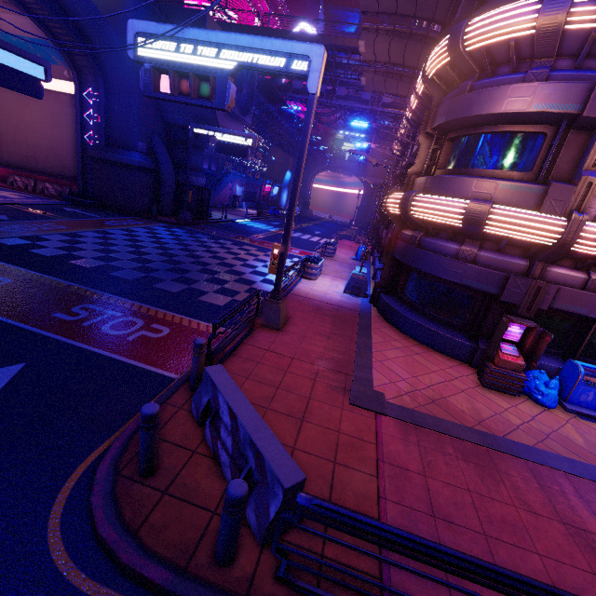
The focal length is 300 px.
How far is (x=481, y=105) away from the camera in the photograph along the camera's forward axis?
27.7 feet

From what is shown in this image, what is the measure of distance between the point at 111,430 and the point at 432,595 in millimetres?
4896

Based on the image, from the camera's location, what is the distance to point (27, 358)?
5.93 m

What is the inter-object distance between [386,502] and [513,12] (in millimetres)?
11196

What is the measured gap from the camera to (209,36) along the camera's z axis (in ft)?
24.3

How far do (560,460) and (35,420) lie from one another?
376 inches

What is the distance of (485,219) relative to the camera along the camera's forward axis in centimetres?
811

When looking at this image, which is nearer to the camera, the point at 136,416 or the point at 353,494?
the point at 353,494

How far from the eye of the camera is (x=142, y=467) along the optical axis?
3.91 m

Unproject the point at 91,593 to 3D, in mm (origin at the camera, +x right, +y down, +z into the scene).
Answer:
(-2062, 2955, 2979)

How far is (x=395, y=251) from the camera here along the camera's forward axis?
39.0 ft

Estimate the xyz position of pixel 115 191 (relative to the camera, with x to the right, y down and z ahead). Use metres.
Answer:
(-14.17, -8.30, 23.19)

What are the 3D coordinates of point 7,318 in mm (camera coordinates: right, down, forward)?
(-6917, 477, 7105)

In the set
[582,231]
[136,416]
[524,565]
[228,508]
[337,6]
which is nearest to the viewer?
[228,508]

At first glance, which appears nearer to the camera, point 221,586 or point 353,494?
point 221,586

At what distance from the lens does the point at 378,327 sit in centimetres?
1085

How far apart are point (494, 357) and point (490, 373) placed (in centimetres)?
50

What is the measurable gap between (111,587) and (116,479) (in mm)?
1125

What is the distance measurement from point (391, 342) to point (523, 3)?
9.27m

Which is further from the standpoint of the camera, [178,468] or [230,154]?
[230,154]

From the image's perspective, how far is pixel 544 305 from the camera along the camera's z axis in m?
8.47

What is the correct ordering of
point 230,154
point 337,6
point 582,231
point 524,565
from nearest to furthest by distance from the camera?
point 524,565 < point 582,231 < point 230,154 < point 337,6

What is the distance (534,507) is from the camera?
479cm
